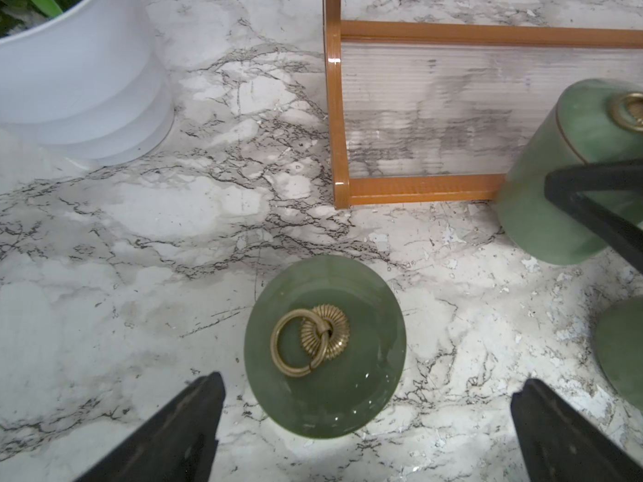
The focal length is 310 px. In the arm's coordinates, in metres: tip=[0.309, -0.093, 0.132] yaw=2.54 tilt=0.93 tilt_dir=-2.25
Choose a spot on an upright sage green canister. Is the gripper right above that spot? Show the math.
Upright sage green canister: pixel (326, 345)
Going straight down, the gripper lands at: (355, 385)
Gap right in the picture ≈ -0.012 m
Gap up in the picture ≈ 0.015 m
Picture right, in the arm's axes = (cos(yaw), sin(yaw)) = (cos(2.54), sin(2.54)) = (-0.824, 0.566)
Picture up, in the arm's axes = (-sin(yaw), cos(yaw)) = (-0.566, -0.824)
Move = gap right * picture right + gap up * picture up = -0.012 * (-0.824, 0.566) + 0.015 * (-0.566, -0.824) = (0.001, -0.019) m
Target = tip + move = (0.309, -0.093) + (0.001, -0.019) = (0.310, -0.112) m
Distance to move = sqrt(0.001^2 + (-0.019)^2) = 0.019 m
Lined up (within 0.02 m)? 0.019 < 0.02, so yes
